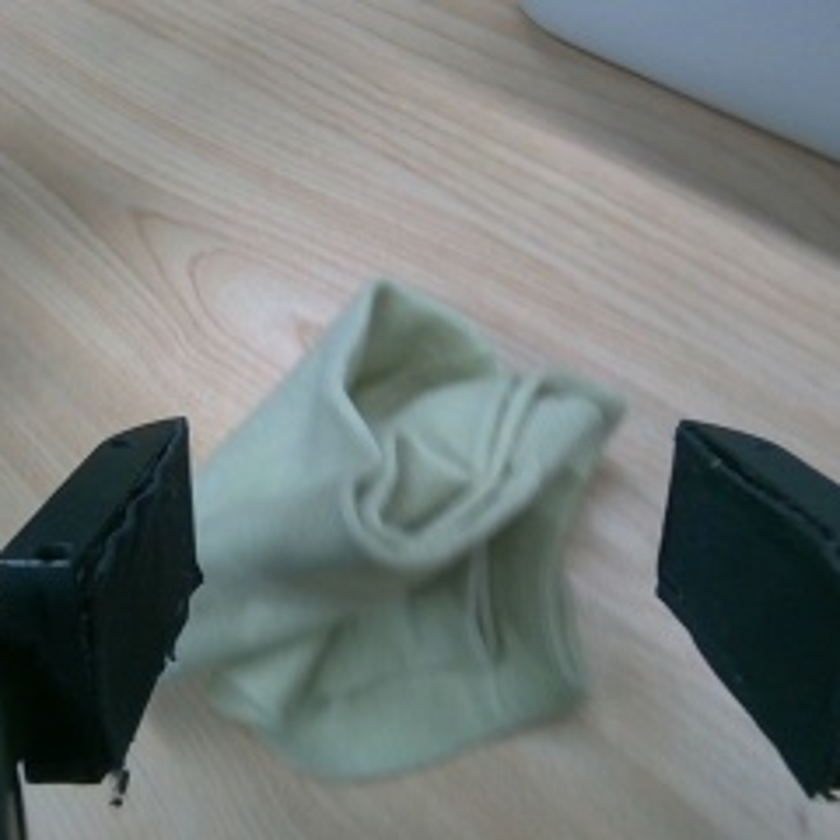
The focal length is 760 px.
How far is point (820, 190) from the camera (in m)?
0.178
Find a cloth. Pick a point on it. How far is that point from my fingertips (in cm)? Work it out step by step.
Where the fingertips would meet: at (422, 463), depth ~ 11.2 cm
Cloth: at (393, 488), depth ~ 14.3 cm
Forward = object depth - fingertip depth = 14.3 - 11.2 = 3.1 cm
Right of the fingertips ~ -0.3 cm
Down from the fingertips ~ 0.6 cm
Total distance = sqrt(forward**2 + right**2 + down**2) = sqrt(3.1**2 + (-0.3)**2 + 0.6**2) = 3.2 cm
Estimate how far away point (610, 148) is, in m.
0.198
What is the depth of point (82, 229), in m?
0.231
